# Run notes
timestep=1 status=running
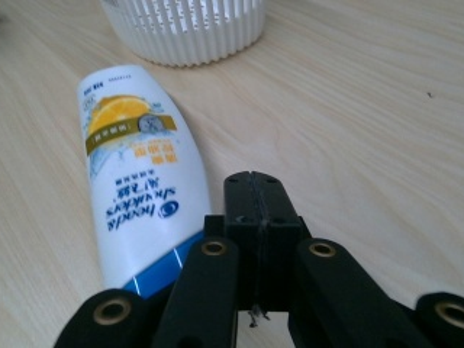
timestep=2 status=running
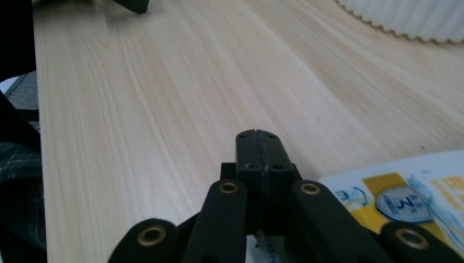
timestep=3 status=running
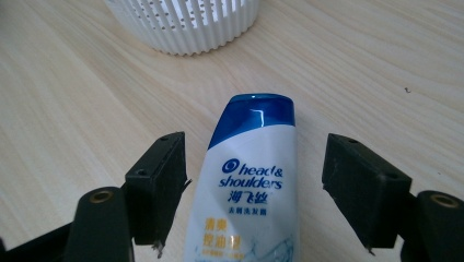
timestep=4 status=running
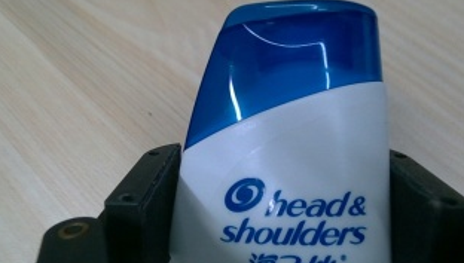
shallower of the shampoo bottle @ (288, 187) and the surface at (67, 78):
The shampoo bottle @ (288, 187)
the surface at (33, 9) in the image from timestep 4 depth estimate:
7.0 inches
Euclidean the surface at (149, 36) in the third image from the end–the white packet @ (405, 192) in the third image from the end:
8.2 inches
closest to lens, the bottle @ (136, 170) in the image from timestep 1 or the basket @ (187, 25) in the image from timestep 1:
The bottle
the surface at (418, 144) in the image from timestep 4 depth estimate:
5.2 inches
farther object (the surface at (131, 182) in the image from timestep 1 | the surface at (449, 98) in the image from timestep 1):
The surface at (449, 98) in the image from timestep 1
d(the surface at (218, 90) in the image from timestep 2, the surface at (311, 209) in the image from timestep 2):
4.5 inches
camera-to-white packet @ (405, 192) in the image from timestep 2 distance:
4.2 inches
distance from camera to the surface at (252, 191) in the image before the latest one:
4.7 inches
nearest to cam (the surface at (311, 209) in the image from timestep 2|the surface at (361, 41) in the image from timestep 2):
The surface at (311, 209) in the image from timestep 2
